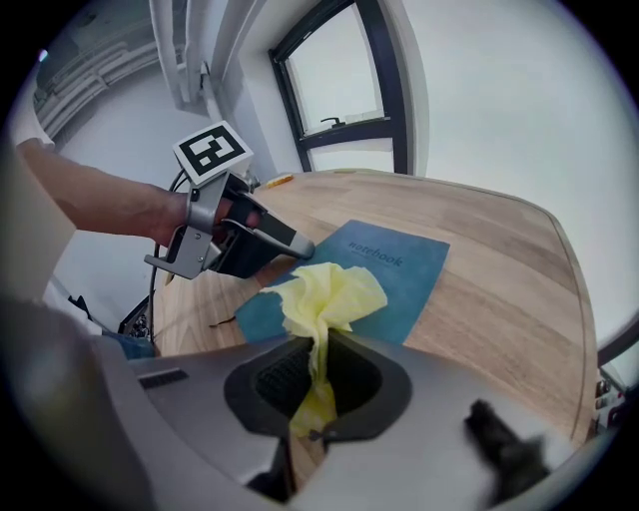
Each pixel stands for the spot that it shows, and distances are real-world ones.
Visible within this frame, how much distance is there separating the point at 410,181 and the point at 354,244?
314 mm

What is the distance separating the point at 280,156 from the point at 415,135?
1.027 meters

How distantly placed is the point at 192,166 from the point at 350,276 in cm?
17.1

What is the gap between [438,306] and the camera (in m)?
0.113

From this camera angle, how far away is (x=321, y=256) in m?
0.189

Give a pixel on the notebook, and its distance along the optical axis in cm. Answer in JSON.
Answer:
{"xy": [394, 264], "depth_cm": 14.8}

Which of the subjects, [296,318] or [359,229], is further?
[359,229]

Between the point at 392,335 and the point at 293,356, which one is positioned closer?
the point at 293,356

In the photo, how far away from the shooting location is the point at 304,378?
8.3 centimetres

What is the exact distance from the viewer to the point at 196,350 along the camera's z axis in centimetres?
13.3

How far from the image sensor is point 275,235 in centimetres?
15.4

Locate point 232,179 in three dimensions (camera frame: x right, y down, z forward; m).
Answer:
(-0.084, -0.072, 0.120)

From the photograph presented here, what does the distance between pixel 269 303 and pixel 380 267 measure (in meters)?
0.124

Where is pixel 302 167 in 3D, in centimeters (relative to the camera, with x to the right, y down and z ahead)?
(-19.1, -83.0, 128.4)

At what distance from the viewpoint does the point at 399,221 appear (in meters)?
0.224

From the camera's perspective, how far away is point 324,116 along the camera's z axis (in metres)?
0.862

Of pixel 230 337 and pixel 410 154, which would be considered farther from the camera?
pixel 410 154

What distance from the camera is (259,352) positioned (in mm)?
67

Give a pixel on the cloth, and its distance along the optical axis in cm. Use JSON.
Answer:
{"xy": [329, 295], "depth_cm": 10.5}
